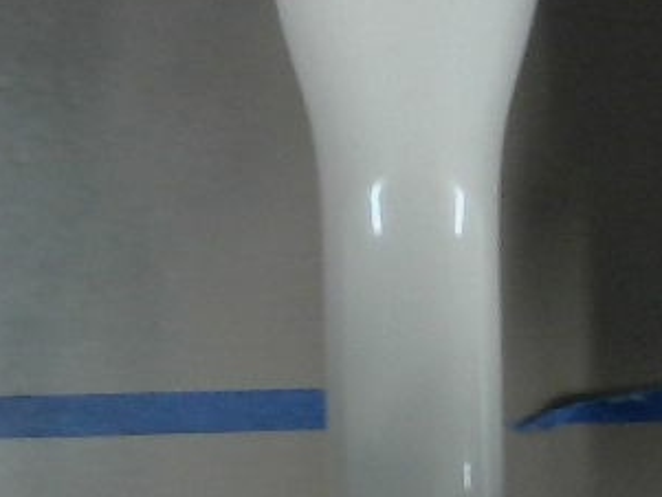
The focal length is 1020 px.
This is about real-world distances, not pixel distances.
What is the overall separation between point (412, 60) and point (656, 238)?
11.4 cm

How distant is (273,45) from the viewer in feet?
0.657

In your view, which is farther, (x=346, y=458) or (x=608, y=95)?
(x=608, y=95)

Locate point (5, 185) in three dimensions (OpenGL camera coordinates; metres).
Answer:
(-0.067, 0.013, -0.209)

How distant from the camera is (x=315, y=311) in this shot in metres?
0.217

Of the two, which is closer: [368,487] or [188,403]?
[368,487]

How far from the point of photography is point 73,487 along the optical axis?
230 millimetres

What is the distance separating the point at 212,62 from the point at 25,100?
3.8 centimetres

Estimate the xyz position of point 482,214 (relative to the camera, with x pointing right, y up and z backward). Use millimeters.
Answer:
(18, 4, -120)

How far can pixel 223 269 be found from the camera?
214 mm

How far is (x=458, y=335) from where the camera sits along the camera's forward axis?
0.120 m

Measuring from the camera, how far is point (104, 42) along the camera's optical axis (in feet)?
0.657

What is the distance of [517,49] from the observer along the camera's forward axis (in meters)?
0.122

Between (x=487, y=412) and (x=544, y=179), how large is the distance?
96 millimetres

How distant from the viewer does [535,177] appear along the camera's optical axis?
0.683 feet

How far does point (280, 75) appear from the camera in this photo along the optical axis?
0.663ft

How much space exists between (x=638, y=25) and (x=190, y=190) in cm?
9.5

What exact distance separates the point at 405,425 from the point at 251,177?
0.098 metres

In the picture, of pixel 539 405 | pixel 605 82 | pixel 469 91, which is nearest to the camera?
pixel 469 91

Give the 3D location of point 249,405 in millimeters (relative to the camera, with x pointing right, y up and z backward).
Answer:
(-18, -35, -223)

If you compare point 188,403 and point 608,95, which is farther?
point 188,403

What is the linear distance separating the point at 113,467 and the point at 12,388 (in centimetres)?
2.8

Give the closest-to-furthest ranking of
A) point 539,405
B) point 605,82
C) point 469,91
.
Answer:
1. point 469,91
2. point 605,82
3. point 539,405
